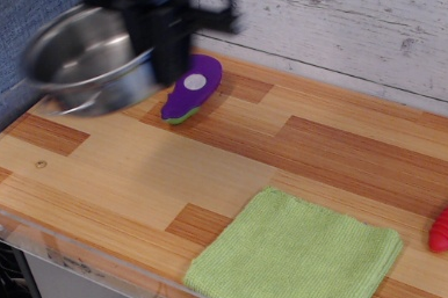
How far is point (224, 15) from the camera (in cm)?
38.0
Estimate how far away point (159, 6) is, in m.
0.394
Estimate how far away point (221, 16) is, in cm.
38.3
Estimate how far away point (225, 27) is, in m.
0.382
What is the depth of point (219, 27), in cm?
38.3
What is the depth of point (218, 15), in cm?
38.5
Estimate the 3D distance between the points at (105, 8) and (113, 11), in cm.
0.6
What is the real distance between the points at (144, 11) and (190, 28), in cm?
3.0
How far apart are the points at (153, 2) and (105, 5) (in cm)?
3.2
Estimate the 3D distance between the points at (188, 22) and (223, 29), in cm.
2.2
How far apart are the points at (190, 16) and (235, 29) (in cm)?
2.5
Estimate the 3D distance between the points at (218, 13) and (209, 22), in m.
0.008
